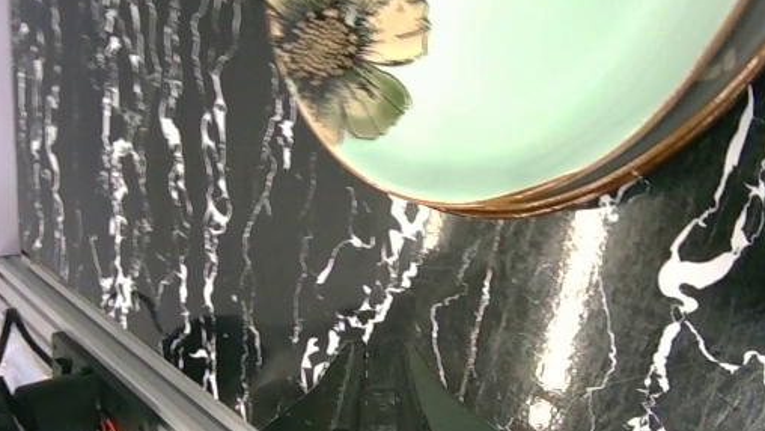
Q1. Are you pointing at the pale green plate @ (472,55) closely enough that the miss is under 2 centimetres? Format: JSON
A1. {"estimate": false}

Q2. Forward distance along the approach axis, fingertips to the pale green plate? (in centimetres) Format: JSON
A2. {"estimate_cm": 11.5}

